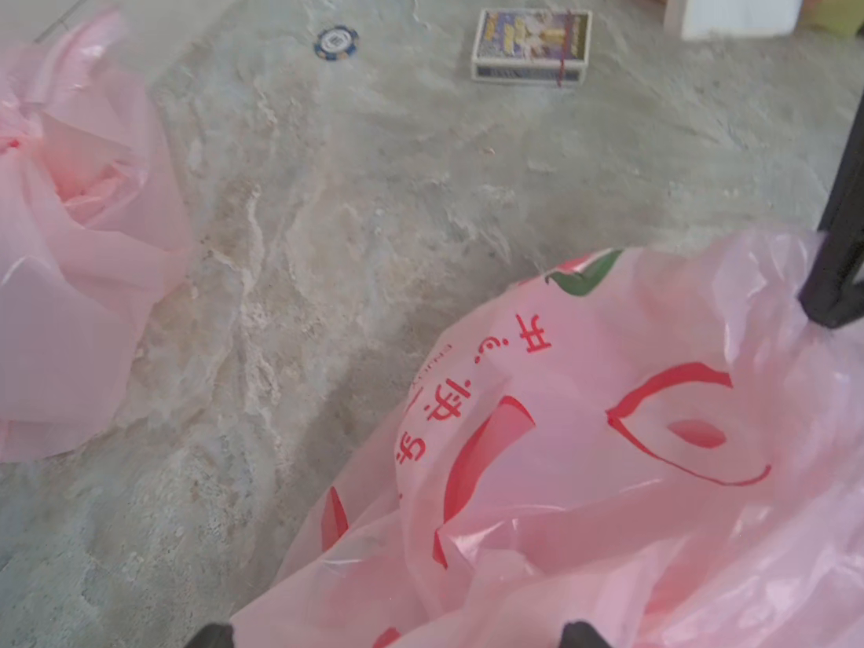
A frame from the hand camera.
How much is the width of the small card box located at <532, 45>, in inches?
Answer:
2.5 inches
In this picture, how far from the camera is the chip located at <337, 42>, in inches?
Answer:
18.1 inches
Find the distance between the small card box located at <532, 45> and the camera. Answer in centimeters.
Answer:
42.0 centimeters
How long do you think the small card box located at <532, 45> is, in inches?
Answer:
3.5 inches
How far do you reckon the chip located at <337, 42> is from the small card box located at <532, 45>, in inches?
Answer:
6.6 inches
